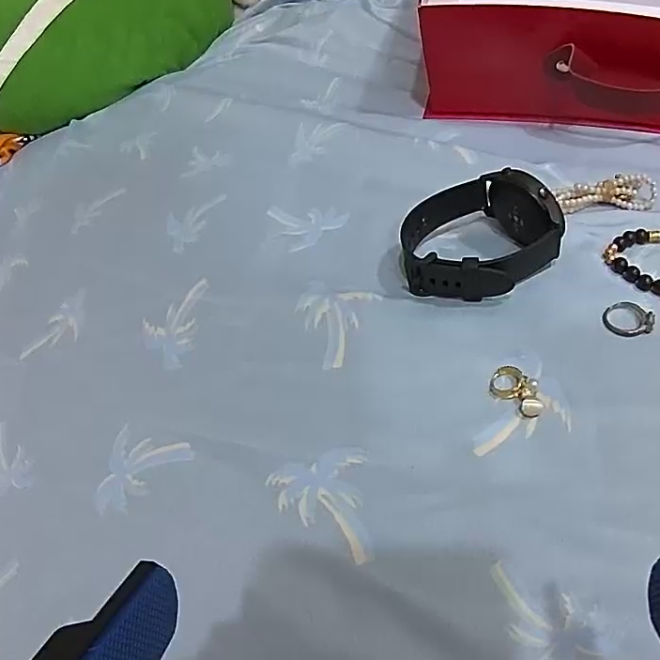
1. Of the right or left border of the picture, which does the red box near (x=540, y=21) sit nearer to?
right
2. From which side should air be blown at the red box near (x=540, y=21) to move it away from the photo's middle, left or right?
left
